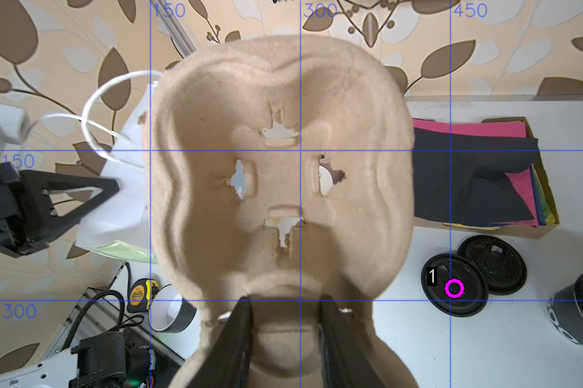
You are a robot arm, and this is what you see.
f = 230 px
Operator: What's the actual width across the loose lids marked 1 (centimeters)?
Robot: 8.4 cm
